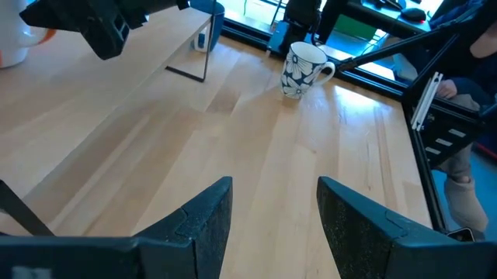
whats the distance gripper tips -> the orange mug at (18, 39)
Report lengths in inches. 12.2
